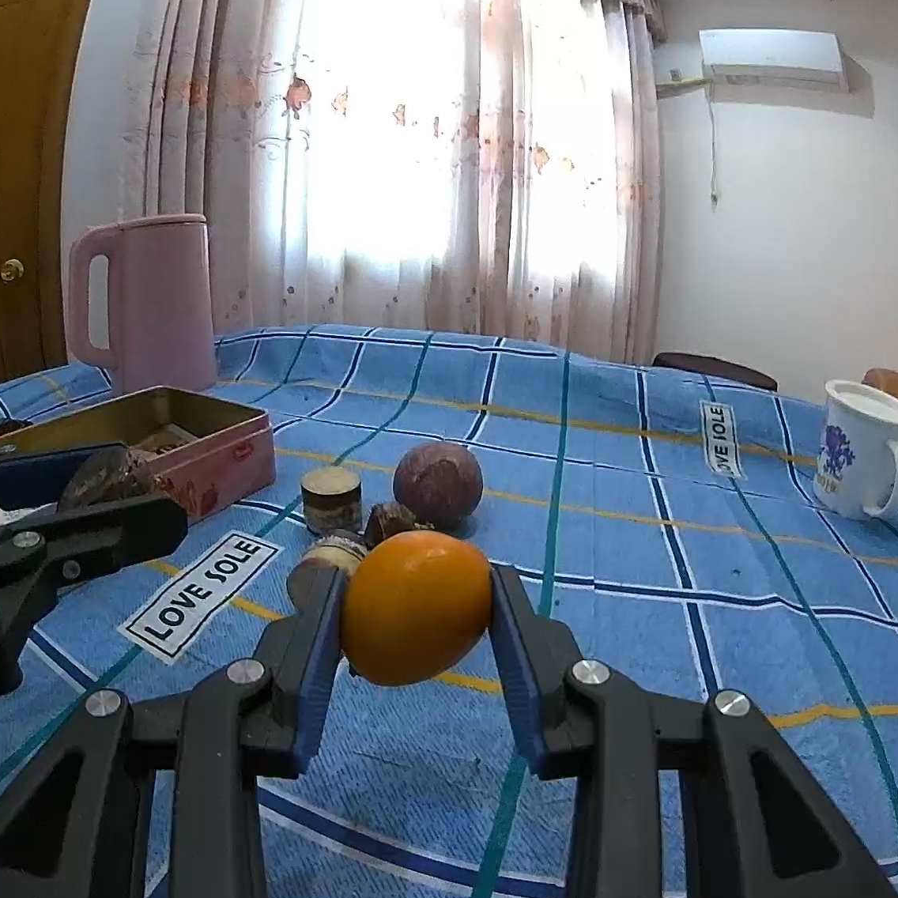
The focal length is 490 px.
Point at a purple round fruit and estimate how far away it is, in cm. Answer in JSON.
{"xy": [439, 474], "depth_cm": 25.6}
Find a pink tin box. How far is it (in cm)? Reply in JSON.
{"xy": [211, 449], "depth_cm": 27.3}
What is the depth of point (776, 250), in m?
1.732
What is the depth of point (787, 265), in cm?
170.7
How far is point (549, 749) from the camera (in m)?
0.065
